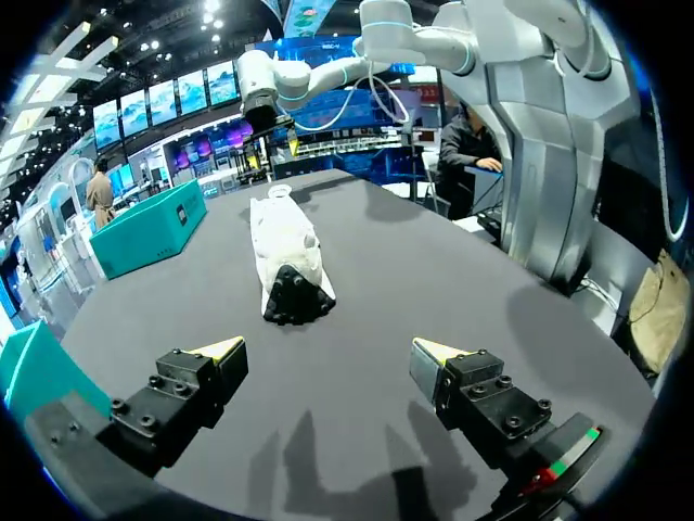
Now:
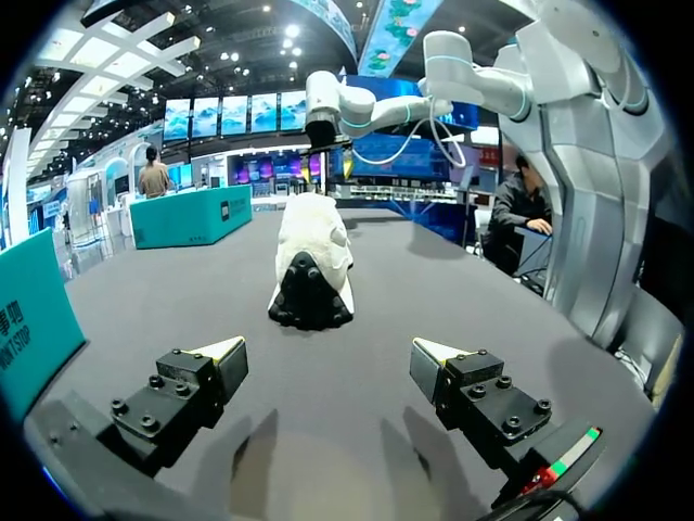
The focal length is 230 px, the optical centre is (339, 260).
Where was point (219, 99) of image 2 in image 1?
[145, 90]
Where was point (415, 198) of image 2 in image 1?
[359, 147]
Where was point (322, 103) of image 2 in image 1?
[257, 86]
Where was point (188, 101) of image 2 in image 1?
[114, 102]
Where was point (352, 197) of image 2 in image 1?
[297, 158]
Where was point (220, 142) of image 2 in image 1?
[153, 132]
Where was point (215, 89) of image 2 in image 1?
[139, 82]
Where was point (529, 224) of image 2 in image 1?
[479, 163]
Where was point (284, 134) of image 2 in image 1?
[216, 107]
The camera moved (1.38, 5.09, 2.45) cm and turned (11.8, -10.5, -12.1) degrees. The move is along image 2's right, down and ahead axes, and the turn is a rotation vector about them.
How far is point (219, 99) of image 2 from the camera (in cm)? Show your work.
In image 1: (145, 90)
Lens distortion: too large to triangulate
Estimated depth ≈ 402.2 cm
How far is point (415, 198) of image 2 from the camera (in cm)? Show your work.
In image 1: (359, 147)
Lens distortion: too large to triangulate
Estimated depth ≈ 271.7 cm
